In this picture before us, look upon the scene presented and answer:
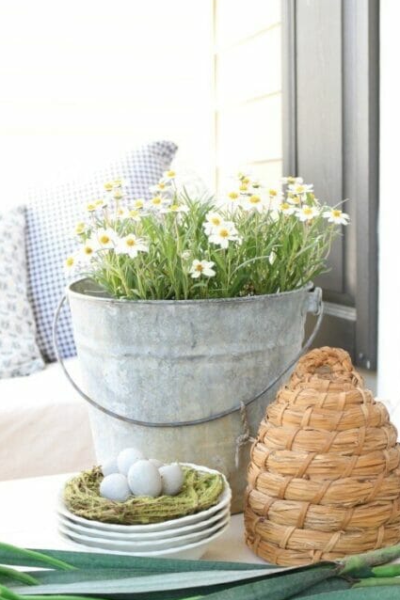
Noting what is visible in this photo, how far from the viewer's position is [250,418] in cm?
101

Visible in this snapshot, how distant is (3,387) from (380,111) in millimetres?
1013

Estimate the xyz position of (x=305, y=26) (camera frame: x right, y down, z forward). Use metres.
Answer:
(0.24, -0.62, 1.87)

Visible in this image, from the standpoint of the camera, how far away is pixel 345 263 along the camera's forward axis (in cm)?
168

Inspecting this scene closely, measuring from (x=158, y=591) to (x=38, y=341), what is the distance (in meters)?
1.48

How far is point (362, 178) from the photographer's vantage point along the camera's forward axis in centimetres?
158

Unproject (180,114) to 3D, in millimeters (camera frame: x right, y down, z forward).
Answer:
(-73, -690, 3059)

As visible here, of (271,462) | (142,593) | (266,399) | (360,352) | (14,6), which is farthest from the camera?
(14,6)

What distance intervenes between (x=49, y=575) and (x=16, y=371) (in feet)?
4.22

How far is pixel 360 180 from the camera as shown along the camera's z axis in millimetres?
1596

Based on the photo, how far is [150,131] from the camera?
3029mm

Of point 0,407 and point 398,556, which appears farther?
point 0,407

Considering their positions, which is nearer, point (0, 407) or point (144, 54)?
point (0, 407)

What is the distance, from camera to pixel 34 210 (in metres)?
2.22

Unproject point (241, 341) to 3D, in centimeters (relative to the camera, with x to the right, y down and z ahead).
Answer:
(5, 5, 97)

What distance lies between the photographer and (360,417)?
33.0 inches

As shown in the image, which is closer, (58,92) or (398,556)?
(398,556)

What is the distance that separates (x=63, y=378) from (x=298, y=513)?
1171mm

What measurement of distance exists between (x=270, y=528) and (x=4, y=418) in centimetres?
104

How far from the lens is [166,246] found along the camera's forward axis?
0.98 meters

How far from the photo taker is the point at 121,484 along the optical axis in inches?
33.1

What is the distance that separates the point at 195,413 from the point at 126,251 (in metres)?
0.21

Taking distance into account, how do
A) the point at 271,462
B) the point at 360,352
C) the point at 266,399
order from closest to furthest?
the point at 271,462, the point at 266,399, the point at 360,352
